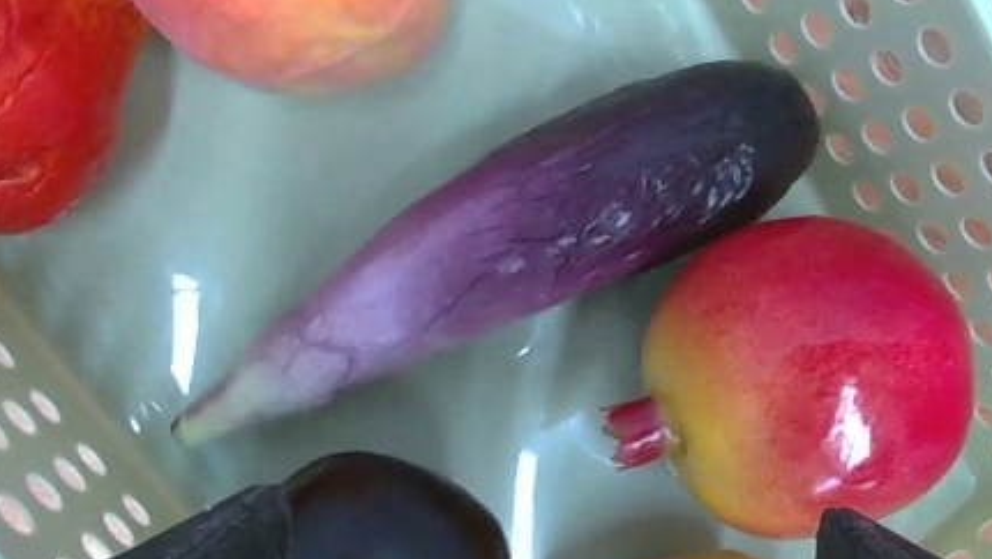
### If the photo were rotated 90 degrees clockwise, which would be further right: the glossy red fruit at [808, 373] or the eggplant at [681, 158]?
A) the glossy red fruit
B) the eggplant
B

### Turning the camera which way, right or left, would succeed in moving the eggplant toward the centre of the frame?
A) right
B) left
A

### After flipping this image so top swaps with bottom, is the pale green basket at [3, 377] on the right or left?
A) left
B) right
A

